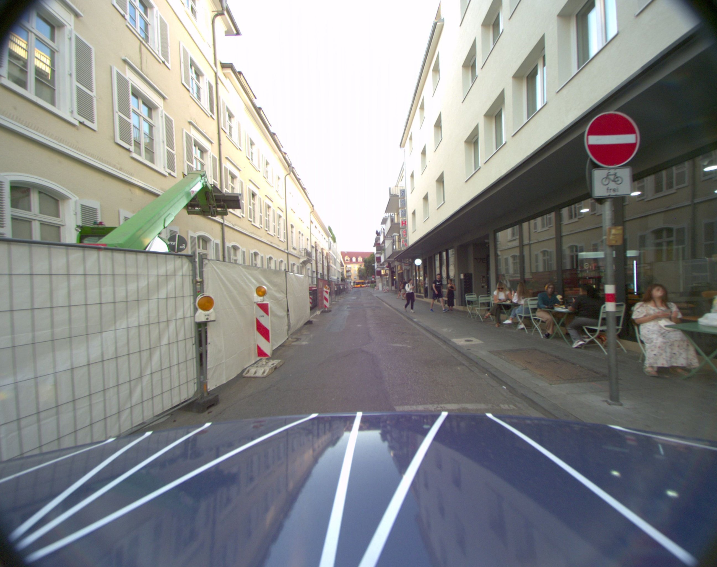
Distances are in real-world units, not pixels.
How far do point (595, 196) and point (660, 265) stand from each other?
11054mm

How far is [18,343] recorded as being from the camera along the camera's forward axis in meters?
1.85

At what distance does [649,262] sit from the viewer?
9.66 meters

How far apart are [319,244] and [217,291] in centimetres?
4308

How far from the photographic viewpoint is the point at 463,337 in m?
6.97

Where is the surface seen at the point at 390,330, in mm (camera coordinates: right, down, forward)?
(1068, 1543, 8728)

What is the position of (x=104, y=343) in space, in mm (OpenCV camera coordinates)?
(-2415, 537, 2377)

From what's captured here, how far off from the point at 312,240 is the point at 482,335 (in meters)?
34.6

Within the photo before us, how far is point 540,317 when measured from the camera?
19.1ft

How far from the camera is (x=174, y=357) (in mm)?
2988

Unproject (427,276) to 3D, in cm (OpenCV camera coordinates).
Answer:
(474, -65, 1758)

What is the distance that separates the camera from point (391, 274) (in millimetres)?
40870

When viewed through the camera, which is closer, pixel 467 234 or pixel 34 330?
pixel 34 330

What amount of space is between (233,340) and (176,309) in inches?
46.2

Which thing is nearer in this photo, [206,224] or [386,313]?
[206,224]

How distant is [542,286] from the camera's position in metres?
8.79

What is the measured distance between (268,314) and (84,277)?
2916 millimetres

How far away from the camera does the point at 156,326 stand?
2.81 meters

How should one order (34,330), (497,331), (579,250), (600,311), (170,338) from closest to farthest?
(34,330), (170,338), (600,311), (497,331), (579,250)

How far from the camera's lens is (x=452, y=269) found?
1291cm

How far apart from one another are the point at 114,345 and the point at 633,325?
6.73 m

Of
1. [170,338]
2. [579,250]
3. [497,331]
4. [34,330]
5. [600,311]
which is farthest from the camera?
[579,250]

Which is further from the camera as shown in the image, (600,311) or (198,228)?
(198,228)
